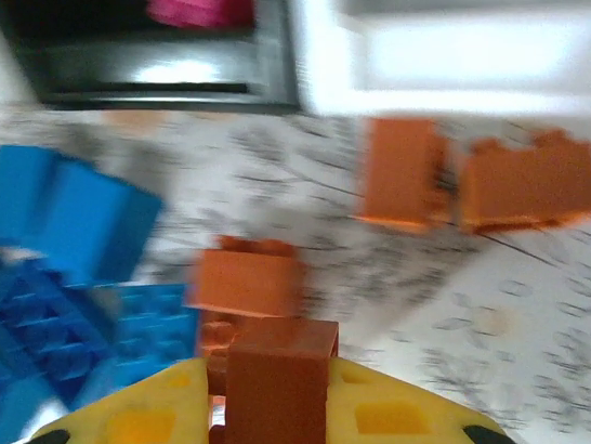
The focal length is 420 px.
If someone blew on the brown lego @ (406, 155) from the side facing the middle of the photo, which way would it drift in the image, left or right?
Right.
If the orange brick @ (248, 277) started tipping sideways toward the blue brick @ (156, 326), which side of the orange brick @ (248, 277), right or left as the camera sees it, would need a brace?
Left.
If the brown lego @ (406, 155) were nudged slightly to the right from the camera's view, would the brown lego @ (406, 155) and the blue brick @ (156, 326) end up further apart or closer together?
Further apart.
